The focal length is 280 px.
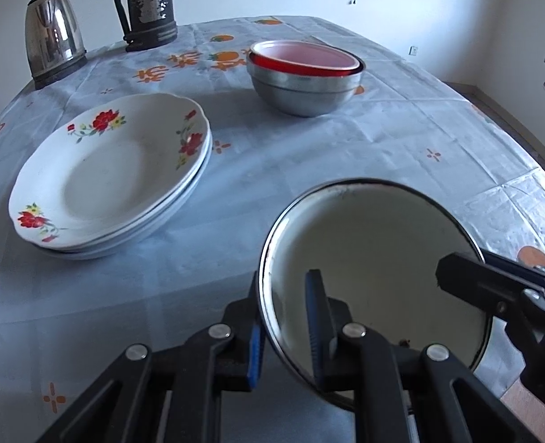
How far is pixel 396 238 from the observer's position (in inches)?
5.06

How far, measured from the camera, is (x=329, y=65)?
26.5 cm

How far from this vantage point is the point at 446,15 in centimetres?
166.5

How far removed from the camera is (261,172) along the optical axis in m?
0.219

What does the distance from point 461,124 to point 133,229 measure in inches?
15.87

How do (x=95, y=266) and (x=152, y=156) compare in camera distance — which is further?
(x=152, y=156)

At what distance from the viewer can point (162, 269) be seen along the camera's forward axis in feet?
0.535

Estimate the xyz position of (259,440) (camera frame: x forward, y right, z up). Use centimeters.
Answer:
(10.4, -0.8, -11.0)

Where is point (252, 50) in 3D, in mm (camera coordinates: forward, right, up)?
(233, -22, 168)

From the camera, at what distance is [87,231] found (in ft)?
0.472

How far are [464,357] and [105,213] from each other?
8.96 inches

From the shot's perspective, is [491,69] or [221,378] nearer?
[221,378]

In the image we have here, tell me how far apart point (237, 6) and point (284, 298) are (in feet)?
6.519

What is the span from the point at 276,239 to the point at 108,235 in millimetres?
94

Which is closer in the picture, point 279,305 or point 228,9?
point 279,305

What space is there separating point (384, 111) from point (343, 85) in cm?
10.2

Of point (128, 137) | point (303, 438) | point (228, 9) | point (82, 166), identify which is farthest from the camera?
point (228, 9)

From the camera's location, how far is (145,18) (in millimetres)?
428

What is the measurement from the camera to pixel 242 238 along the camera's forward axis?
0.591ft

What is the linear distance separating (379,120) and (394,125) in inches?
0.72

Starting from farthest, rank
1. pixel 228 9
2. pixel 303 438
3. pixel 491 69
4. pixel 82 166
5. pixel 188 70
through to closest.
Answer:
1. pixel 491 69
2. pixel 228 9
3. pixel 188 70
4. pixel 82 166
5. pixel 303 438

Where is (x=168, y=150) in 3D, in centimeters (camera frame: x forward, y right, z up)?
(20.1, -8.4, 5.6)

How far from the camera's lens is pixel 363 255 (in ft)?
0.428
